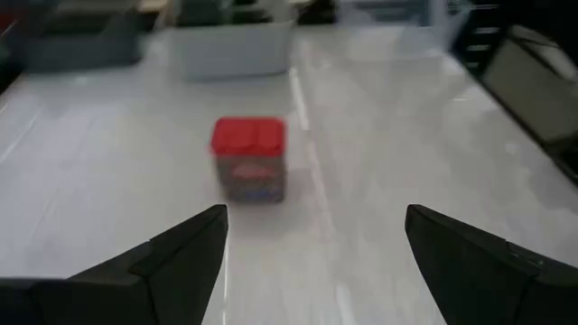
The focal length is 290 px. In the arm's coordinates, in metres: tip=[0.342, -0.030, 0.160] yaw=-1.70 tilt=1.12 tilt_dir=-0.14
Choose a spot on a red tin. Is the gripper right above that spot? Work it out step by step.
Red tin: at (248, 158)
Going straight down, the gripper lands: below the image
Offset right in the image ≈ -0.045 m
Offset up in the image ≈ 0.115 m
Image right, in the arm's axes = (cos(yaw), sin(yaw)) = (cos(-1.70), sin(-1.70)) = (-0.129, -0.992)
Image up, in the arm's axes = (-sin(yaw), cos(yaw)) = (0.992, -0.129)
Move = offset right · image right + offset up · image up = -0.045 · (-0.129, -0.992) + 0.115 · (0.992, -0.129) = (0.120, 0.030) m
New position = tip + move = (0.342, -0.030) + (0.120, 0.030) = (0.462, 0.000) m
Length of the move = √(0.120² + 0.030²) = 0.124 m
Lined up (within 0.02 m)? 0.124 ≥ 0.02, so no
